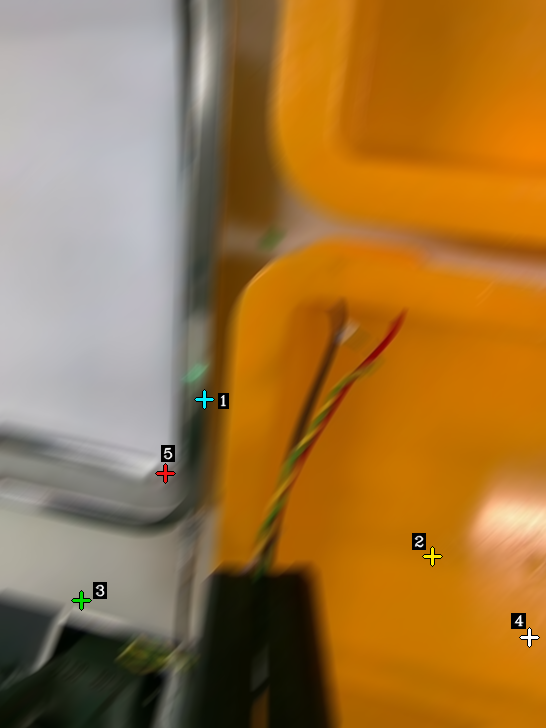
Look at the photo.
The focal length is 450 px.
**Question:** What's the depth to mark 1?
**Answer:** Around 7.7 in

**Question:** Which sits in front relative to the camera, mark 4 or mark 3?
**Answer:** Mark 4

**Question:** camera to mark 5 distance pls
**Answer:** Around 9.6 in

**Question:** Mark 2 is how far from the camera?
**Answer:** Around 9.3 in

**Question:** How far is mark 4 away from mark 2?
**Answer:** Around 3.0 in

